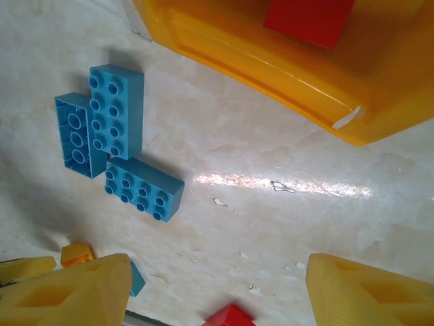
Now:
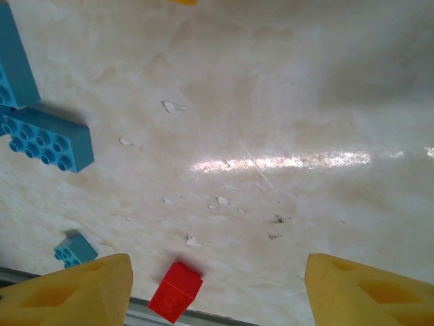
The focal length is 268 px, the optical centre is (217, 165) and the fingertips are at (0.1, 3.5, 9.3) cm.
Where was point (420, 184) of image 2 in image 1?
out of view
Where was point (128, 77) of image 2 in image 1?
[245, 155]
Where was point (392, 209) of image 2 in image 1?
out of view
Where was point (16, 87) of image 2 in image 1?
[131, 142]
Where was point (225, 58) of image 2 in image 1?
[346, 166]
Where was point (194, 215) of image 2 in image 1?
[267, 271]
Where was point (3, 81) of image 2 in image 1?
[123, 137]
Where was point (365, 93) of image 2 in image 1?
out of view
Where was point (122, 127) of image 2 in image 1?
[221, 190]
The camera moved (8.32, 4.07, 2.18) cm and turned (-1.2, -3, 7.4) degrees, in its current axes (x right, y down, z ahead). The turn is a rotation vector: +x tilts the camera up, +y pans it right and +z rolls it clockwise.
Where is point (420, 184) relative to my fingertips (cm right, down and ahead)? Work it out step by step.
Match in image 1: out of view, so can't triangulate
Depth ≈ 13.3 cm
Right of the camera = (x - centre x) × depth / focal length = (420 - 217) × 13.3 / 268 = 10.1 cm
Down from the camera = (y - centre y) × depth / focal length = (184 - 165) × 13.3 / 268 = 0.9 cm
Offset = (right, down, depth) - fingertips = (10.1, 0.9, 13.3) - (0.1, 3.5, 9.3) = (10.0, -2.6, 4.0) cm
Would the fingertips close on that exact spot? no
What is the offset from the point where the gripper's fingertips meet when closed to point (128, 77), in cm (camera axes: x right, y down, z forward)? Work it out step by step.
Match in image 1: (245, 155)
Lens distortion: small
Without the rotation = (245, 155) rotated by (1.2, 3, -7.4) degrees = (257, 145)
Shift in x = 257 - 128 = 129 px
Pixels from centre = 257 - 217 = 40 px
Depth = (focal length × move right - pixels from centre × move ahead) / shift = (268 × 8.32 - 40 × 2.18) / 129 = (2229.76 - 87.2) / 129 = 2142.56 / 129 = 16.6 cm
Right of the camera = (x - centre x) × depth / focal length = (128 - 217) × 16.6 / 268 = -5.5 cm
Down from the camera = (y - centre y) × depth / focal length = (77 - 165) × 16.6 / 268 = -5.5 cm
Offset = (right, down, depth) - fingertips = (-5.5, -5.5, 16.6) - (0.1, 3.5, 9.3) = (-5.6, -9.0, 7.3) cm
Would the fingertips close on that exact spot? no
